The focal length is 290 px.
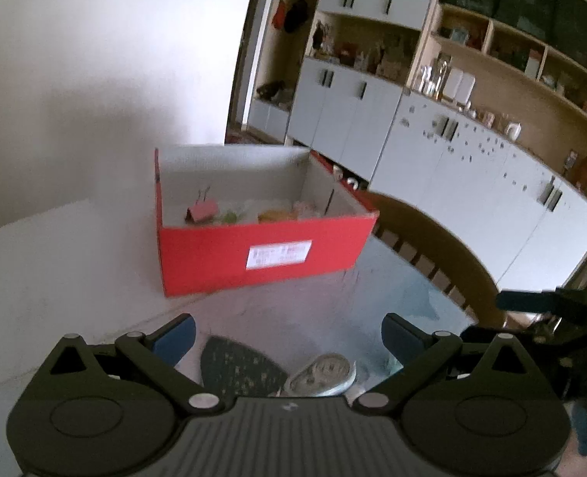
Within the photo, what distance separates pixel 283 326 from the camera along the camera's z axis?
12.81 inches

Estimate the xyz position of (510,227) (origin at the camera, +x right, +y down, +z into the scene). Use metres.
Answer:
(1.343, -0.074, 1.413)

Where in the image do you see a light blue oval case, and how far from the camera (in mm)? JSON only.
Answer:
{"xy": [321, 374], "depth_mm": 263}

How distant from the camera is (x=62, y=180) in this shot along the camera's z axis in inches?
32.30

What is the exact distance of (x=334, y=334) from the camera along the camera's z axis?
331 mm

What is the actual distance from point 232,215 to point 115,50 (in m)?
0.85

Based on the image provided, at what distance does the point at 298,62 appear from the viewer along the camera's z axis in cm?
249.9

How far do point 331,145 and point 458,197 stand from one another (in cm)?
109.0

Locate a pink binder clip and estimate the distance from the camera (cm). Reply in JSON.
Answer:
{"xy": [202, 212], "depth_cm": 41.6}

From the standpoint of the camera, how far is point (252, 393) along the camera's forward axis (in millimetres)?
251

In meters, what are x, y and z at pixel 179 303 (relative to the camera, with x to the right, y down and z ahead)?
(-0.133, 0.076, 0.314)

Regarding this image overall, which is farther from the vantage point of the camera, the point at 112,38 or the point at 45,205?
the point at 45,205

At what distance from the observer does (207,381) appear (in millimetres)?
249

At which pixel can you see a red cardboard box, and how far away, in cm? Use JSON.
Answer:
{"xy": [261, 255], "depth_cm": 32.6}

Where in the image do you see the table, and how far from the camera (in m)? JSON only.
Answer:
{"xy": [60, 268], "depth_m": 0.296}

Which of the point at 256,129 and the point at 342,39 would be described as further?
the point at 256,129

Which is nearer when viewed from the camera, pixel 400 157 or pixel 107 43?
pixel 107 43

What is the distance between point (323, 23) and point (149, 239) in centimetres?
245.1

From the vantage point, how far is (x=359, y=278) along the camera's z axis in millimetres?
420

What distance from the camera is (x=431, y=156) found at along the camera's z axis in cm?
168.0

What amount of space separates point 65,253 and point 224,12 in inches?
42.47

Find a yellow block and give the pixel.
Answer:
(277, 214)
